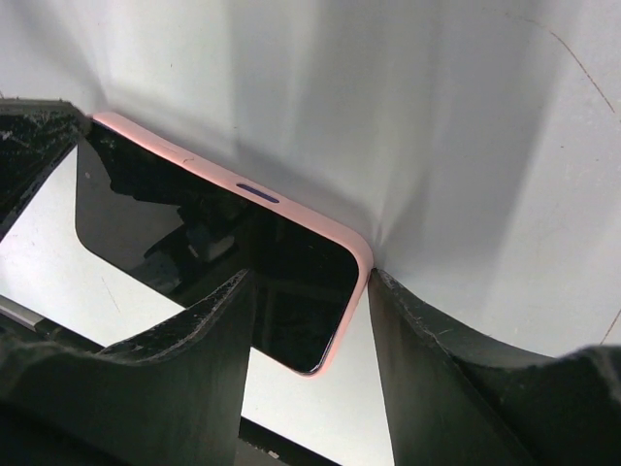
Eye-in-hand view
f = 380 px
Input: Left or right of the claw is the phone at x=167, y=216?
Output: left
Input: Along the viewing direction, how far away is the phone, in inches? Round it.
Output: 7 inches
